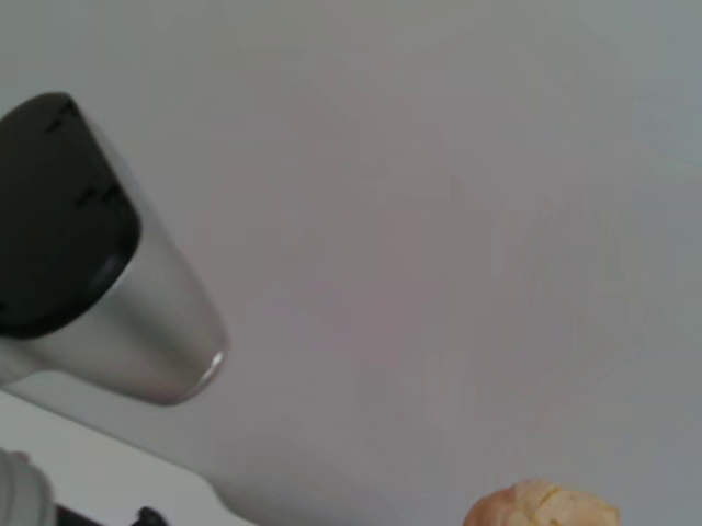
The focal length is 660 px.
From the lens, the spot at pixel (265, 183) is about 17.3 in away.
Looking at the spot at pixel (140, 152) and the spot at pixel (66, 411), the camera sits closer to the spot at pixel (140, 152).
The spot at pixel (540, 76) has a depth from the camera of 13.8 in.
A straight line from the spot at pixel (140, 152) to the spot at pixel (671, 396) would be 14.8 in long.
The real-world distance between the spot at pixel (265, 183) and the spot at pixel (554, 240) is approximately 7.4 in.
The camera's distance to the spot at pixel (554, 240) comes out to 15.0 in.
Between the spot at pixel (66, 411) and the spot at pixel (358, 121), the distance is 15.6 in.
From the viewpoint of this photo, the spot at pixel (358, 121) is 15.7 in away.
